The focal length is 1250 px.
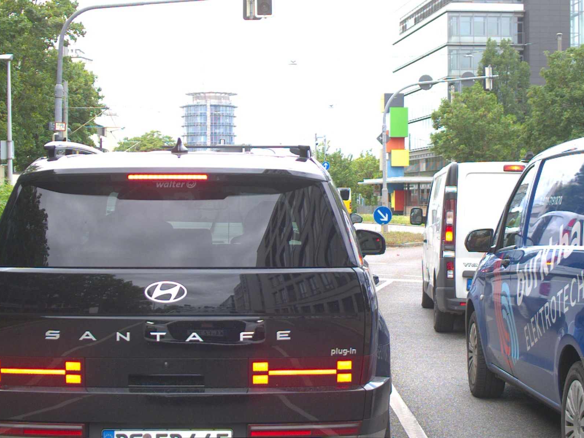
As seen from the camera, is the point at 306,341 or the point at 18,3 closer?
the point at 306,341

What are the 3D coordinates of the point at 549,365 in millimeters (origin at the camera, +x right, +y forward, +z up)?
(1484, 7220, -837)

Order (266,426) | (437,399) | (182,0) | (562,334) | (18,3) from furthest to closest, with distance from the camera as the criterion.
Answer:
(18,3)
(182,0)
(437,399)
(562,334)
(266,426)

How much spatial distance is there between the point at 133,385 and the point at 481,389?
520cm

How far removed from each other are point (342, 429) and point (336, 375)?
312mm

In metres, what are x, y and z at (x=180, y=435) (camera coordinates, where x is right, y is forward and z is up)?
(-0.44, 4.91, -0.84)

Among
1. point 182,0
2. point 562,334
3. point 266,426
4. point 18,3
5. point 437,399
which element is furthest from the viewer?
point 18,3

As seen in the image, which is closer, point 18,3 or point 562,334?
point 562,334

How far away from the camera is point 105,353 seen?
4.94m

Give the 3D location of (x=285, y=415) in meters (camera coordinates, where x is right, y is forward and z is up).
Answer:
(-0.02, 4.89, -0.76)

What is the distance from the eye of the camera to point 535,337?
7605mm

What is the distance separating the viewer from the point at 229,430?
192 inches

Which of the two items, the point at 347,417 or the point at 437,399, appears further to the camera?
the point at 437,399

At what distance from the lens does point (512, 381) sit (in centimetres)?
870

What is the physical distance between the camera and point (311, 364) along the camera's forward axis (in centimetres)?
495

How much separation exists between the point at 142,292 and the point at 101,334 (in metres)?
0.24

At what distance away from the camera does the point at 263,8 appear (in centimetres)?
2811

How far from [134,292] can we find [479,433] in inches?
156

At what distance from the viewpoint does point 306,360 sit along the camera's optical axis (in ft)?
16.2

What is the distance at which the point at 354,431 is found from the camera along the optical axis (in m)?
5.02

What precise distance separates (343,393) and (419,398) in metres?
4.69

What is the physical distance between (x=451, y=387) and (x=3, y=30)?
39158 mm

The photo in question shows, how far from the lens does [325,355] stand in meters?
4.98
